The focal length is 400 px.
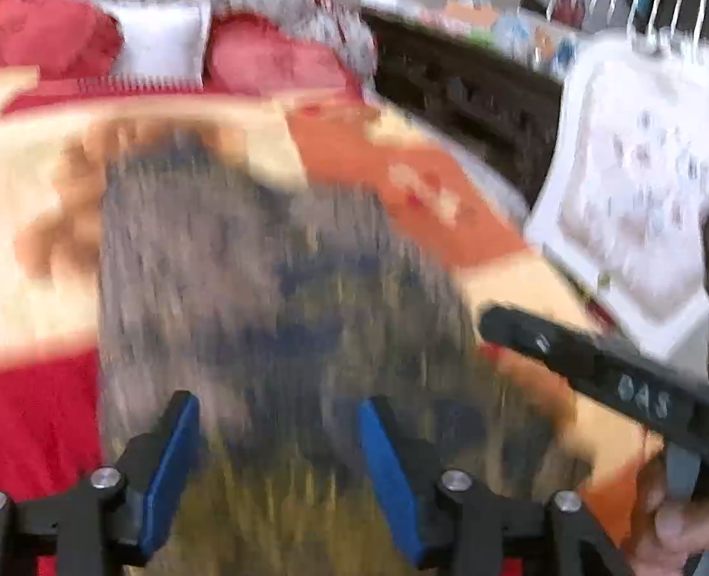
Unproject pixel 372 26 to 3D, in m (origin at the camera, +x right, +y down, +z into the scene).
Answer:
(0.112, -0.954, 1.231)

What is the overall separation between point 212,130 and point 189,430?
0.286m

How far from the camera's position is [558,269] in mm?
673

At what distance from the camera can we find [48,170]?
23.0cm

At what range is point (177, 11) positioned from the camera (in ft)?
2.197

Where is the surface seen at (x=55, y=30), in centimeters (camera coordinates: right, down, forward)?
(-50.5, -48.5, 44.8)

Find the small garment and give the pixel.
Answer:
[280, 311]

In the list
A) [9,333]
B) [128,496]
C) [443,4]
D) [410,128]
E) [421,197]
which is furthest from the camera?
[443,4]

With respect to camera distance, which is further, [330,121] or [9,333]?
[330,121]

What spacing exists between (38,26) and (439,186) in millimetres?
760

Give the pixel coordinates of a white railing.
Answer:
[682,8]

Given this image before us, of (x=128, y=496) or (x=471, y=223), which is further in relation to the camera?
(x=471, y=223)

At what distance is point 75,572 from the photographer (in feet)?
0.129

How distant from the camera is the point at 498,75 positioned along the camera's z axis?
3.130 ft

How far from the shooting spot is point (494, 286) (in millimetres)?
396

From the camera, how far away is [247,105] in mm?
375

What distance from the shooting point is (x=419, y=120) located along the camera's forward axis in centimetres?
120.2

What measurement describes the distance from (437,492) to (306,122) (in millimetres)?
409

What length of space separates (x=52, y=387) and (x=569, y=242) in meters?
0.751
